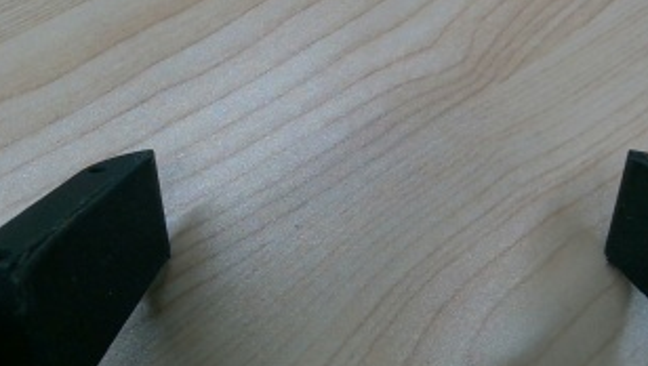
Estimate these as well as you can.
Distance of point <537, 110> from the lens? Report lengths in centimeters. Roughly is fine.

11 cm

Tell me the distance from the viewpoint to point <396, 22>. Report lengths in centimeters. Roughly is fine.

12 cm

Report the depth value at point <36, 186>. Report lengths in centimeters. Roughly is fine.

10 cm

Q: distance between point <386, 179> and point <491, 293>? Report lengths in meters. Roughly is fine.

0.03 m

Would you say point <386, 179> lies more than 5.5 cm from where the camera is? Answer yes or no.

Yes

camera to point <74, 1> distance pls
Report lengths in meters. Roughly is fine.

0.12 m

